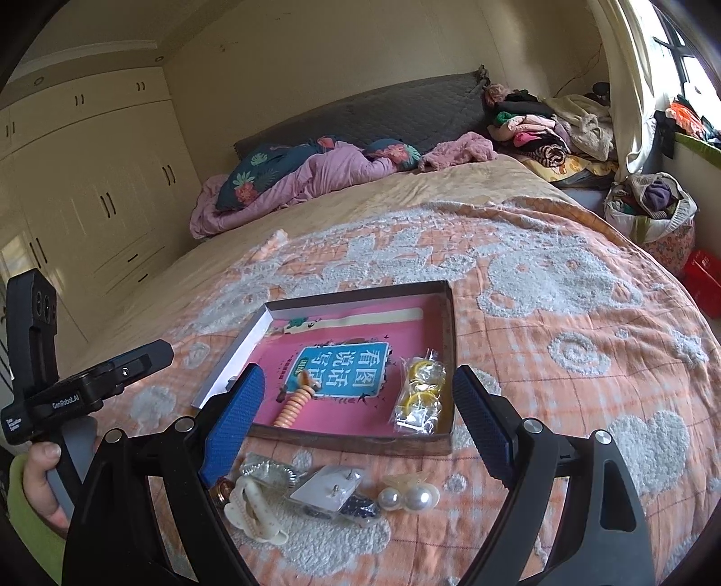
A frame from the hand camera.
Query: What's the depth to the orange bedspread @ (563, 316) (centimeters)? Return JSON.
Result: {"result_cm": 27.8}
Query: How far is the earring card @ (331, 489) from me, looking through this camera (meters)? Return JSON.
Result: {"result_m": 0.170}
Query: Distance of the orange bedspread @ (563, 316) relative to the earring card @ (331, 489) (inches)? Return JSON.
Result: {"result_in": 12.7}
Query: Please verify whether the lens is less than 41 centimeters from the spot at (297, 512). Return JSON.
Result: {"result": true}
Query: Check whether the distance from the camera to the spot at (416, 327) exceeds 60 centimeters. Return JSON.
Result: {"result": false}
